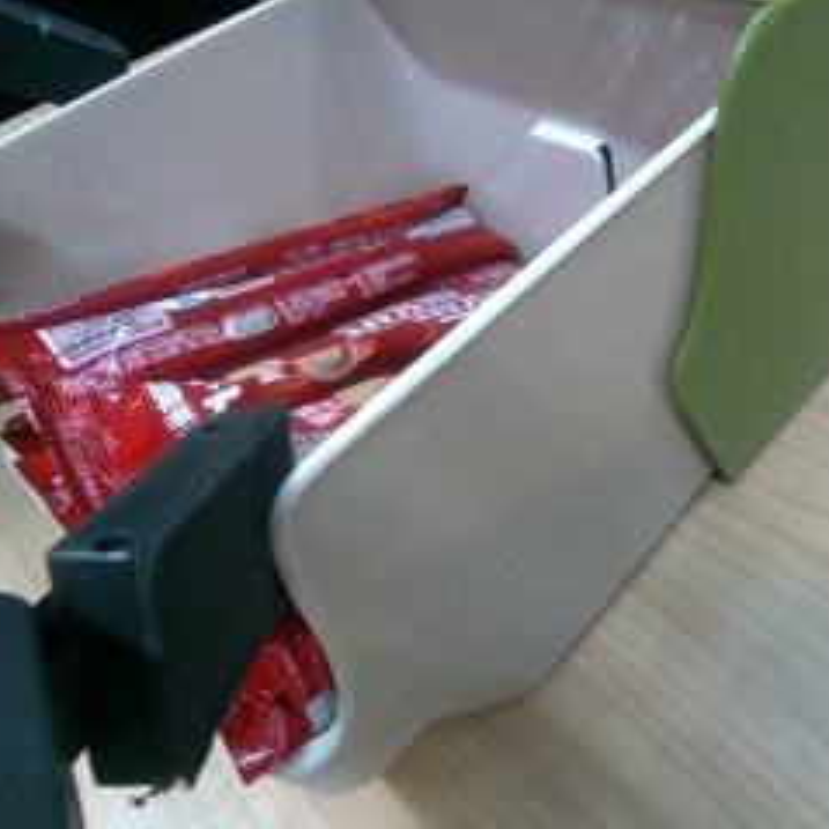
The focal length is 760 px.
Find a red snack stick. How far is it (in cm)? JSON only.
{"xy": [171, 338], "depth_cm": 16.9}
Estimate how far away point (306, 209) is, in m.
0.220
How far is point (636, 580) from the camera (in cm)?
19.5
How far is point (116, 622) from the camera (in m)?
0.063
